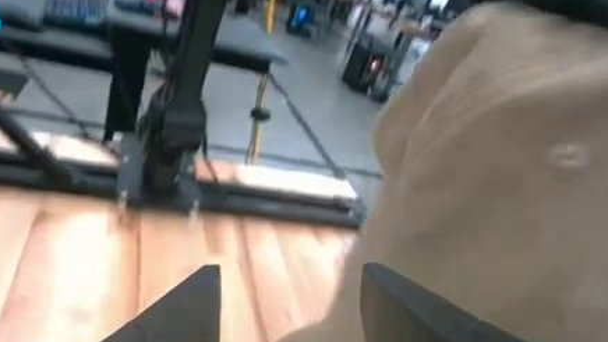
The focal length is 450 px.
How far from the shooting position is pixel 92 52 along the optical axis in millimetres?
1012

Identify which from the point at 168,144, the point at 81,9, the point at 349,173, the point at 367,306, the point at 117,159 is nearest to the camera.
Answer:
the point at 367,306

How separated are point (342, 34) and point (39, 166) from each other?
20.584 ft

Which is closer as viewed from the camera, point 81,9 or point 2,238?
point 2,238

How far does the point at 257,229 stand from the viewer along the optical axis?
2.302 feet

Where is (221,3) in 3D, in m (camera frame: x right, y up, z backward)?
(-0.099, 0.196, -0.537)

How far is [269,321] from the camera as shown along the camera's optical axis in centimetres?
53.6

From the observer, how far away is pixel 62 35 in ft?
3.319

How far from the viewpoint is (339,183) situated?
0.931 meters

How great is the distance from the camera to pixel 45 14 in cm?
103.7

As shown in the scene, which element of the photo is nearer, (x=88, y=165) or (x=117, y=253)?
(x=117, y=253)

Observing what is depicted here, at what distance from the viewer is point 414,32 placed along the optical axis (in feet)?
17.331

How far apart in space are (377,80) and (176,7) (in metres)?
4.310

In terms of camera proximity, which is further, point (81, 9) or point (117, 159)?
point (81, 9)

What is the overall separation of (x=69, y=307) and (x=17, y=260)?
9.5cm

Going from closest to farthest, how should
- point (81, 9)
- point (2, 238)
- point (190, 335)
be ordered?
point (190, 335)
point (2, 238)
point (81, 9)

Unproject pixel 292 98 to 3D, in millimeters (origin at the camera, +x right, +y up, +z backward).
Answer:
(-130, 694, -4449)

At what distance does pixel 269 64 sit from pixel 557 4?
3.450 feet

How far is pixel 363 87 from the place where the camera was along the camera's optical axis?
532.6 cm

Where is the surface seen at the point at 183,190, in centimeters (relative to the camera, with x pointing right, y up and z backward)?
(-18.7, -3.0, -68.3)

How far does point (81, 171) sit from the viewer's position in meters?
0.643

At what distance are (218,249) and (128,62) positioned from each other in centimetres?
64.1

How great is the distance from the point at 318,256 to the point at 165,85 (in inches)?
13.25
